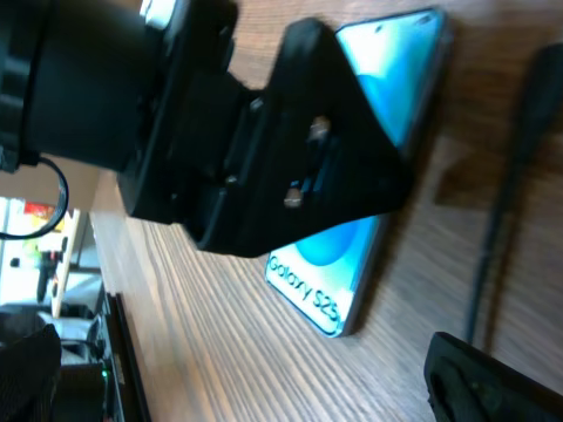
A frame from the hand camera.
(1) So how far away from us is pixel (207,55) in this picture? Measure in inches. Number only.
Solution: 3.8
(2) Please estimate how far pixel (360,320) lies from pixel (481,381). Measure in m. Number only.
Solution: 0.097
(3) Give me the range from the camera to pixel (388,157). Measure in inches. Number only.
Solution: 5.6
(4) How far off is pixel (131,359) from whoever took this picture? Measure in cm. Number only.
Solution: 41.2
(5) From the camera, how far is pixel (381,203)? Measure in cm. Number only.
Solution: 14.8
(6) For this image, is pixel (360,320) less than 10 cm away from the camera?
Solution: No.
